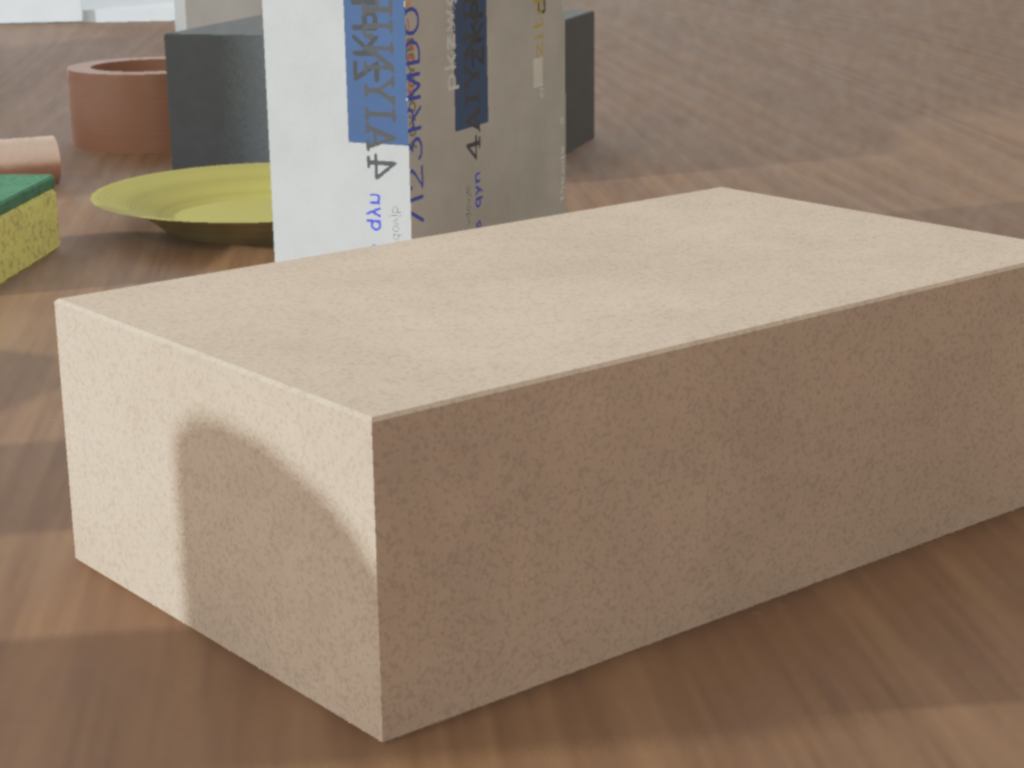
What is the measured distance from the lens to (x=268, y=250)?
845 millimetres

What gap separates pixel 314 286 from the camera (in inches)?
18.20

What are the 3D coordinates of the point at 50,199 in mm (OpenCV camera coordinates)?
(-209, -84, 837)

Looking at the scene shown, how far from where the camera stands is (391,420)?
0.35 metres

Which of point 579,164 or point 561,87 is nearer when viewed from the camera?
point 561,87

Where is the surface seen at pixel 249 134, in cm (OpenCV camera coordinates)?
(-14.6, -13.9, 102.8)

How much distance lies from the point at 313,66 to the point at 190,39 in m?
0.37

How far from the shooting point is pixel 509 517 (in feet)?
1.25

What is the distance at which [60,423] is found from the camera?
1.929 feet

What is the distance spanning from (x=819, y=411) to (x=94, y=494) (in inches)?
7.01

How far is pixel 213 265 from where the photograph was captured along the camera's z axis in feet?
2.67

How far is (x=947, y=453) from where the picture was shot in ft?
1.55

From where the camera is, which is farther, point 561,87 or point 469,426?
point 561,87

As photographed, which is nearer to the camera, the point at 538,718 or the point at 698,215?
the point at 538,718

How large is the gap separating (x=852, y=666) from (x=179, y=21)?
1.58 metres

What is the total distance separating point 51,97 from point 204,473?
1.07m

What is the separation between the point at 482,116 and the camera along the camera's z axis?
0.72 meters

